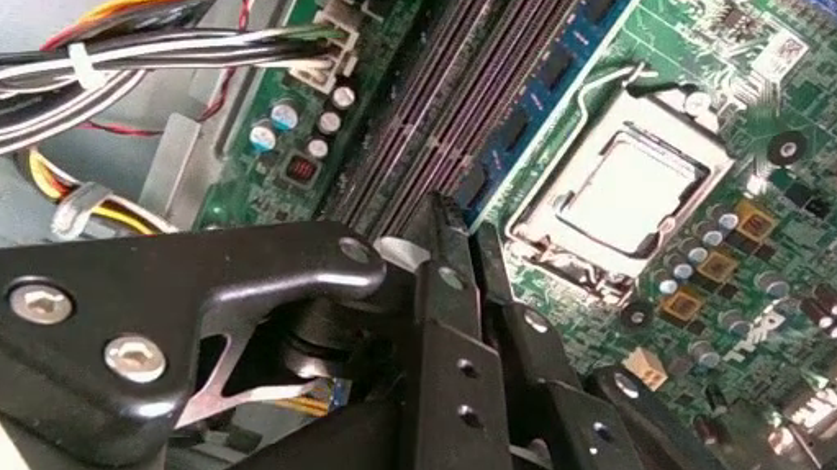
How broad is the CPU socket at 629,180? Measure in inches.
2.6 inches.
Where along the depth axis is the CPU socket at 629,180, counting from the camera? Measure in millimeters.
205 millimeters.
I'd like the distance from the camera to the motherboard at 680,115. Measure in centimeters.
19.6 centimeters.
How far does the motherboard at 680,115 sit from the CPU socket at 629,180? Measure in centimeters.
2.4 centimeters.
